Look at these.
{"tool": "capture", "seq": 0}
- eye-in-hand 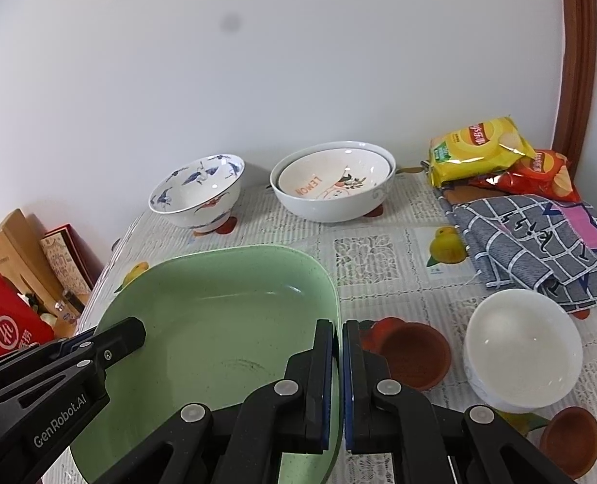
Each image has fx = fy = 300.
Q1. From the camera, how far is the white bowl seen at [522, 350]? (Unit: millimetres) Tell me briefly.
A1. Along the camera's viewing axis, the white bowl seen at [522, 350] is 221 millimetres out.

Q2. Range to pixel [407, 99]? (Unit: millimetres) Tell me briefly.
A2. Pixel [407, 99] sits 474 millimetres from the camera.

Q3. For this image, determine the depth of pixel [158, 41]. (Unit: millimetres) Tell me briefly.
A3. The camera sees pixel [158, 41] at a depth of 418 millimetres.

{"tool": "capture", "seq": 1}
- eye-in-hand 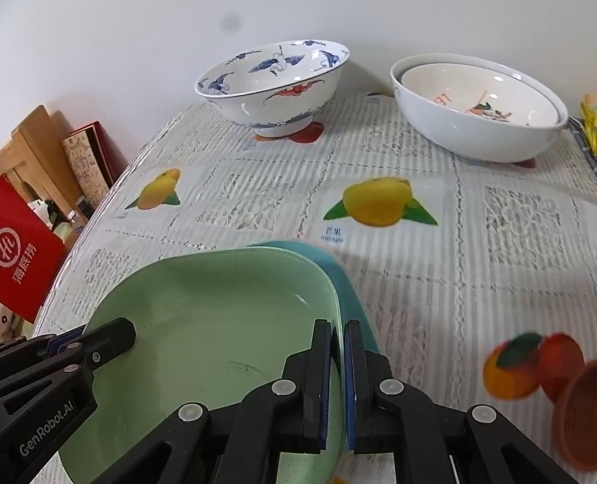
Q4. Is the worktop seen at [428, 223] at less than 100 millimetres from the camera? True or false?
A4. False.

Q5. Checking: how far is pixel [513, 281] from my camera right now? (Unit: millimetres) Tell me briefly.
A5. Looking through the camera, pixel [513, 281] is about 171 millimetres away.

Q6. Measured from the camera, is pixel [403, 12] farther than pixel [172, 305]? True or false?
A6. True.

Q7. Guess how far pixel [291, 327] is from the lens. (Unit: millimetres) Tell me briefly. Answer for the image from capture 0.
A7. Seen from the camera, pixel [291, 327] lies at a depth of 150 millimetres.

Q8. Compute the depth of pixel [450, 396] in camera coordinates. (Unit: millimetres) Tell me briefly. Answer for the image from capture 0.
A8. Looking through the camera, pixel [450, 396] is about 227 millimetres away.

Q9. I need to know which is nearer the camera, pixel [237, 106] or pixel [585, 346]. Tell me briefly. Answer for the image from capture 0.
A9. The nearer to the camera, of pixel [237, 106] and pixel [585, 346], is pixel [585, 346].

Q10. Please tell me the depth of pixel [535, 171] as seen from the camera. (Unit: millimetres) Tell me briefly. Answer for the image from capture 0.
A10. The camera is separated from pixel [535, 171] by 361 millimetres.

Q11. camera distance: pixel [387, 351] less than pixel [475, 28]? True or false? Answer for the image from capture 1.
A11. True.

